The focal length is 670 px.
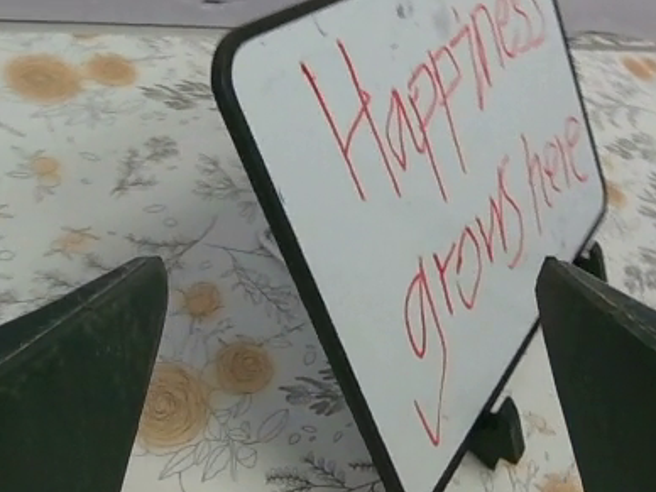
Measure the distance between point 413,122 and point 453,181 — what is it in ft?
0.132

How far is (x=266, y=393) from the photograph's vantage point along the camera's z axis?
12.39 inches

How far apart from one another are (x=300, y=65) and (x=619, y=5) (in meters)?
0.625

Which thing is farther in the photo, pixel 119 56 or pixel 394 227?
pixel 119 56

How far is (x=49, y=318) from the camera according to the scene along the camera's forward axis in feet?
0.357

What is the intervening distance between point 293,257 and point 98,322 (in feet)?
0.409

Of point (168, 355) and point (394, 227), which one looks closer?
point (394, 227)

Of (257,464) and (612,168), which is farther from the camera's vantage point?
(612,168)

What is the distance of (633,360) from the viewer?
0.323 ft

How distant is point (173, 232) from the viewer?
34.8 centimetres

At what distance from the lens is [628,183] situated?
1.808 feet

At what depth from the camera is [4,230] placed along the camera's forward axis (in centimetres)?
31.3

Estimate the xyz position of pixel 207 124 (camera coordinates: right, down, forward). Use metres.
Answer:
(-0.073, -0.074, 0.403)

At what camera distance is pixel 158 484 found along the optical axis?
275 mm

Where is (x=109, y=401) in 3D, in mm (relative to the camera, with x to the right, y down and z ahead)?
(-39, 27, 121)

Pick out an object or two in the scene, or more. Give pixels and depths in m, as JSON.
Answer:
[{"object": "board", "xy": [340, 119], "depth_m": 0.256}]

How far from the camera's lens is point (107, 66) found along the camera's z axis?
400 mm

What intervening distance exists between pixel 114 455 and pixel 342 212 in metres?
0.146
